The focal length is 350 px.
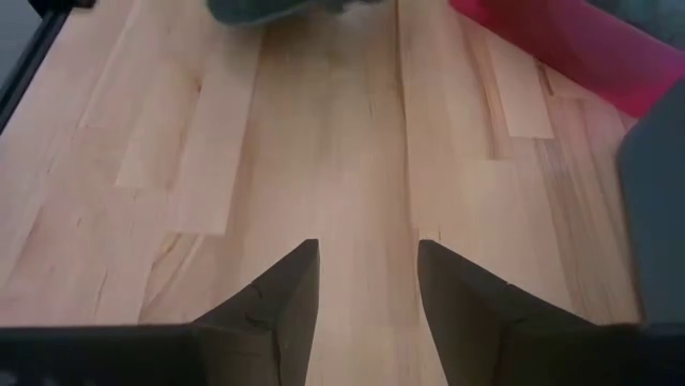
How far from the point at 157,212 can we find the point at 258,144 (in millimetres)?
93

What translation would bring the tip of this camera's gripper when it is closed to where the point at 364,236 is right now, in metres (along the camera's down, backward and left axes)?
(0.012, -0.149, -0.008)

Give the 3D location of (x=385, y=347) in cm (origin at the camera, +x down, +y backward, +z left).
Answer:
(9.9, -22.5, -3.0)

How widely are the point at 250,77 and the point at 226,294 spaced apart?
0.195 m

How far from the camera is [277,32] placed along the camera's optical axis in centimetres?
34.9

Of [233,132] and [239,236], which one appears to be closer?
[239,236]

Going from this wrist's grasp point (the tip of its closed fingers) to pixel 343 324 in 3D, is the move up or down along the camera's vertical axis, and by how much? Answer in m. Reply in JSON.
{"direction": "down", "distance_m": 0.067}

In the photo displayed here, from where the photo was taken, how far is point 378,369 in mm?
220

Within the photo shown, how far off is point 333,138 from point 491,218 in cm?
14.3

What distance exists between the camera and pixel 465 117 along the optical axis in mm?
312

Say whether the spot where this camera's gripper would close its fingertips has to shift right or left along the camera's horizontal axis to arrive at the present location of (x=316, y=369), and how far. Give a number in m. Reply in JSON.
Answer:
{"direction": "left", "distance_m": 0.025}

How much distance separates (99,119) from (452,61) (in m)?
0.327

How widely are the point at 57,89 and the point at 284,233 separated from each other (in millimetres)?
247

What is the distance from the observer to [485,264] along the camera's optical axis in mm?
253

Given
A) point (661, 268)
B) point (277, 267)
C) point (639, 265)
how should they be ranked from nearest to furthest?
point (277, 267)
point (661, 268)
point (639, 265)

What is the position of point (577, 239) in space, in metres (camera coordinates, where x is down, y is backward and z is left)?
(0.034, -0.265, -0.183)

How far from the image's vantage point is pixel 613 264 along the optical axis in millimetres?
258

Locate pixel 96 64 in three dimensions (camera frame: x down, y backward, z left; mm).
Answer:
(-121, -319, 225)

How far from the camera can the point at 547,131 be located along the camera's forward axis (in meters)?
0.310

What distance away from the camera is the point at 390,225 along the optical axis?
0.864 feet

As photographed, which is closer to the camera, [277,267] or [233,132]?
[277,267]

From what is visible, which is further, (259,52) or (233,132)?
(259,52)

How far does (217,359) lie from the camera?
35mm

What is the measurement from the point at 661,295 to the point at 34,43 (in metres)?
0.549

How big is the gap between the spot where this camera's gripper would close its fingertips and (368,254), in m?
0.146

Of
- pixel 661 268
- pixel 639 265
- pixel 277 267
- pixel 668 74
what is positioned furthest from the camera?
pixel 668 74

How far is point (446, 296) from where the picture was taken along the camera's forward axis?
8.5cm
